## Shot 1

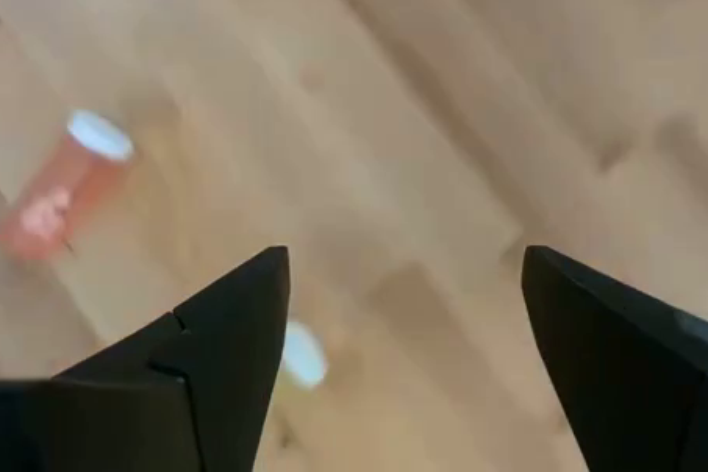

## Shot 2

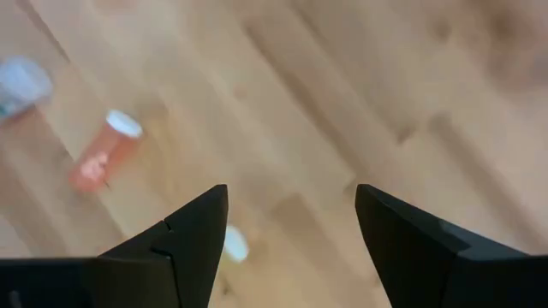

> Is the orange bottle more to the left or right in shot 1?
Left.
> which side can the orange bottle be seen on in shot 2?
Left.
